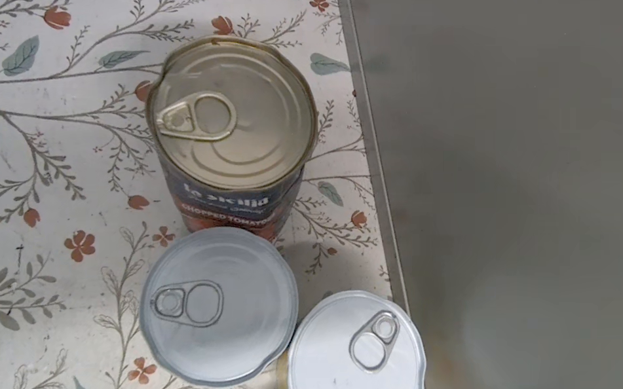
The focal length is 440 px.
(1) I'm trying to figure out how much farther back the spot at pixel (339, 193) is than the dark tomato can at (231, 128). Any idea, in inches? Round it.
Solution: 4 in
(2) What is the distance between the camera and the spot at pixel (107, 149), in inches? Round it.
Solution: 12 in
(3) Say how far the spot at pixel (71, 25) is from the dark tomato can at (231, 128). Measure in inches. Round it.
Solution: 8 in
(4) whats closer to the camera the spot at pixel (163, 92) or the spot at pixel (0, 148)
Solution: the spot at pixel (163, 92)
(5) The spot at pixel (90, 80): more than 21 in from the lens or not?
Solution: no
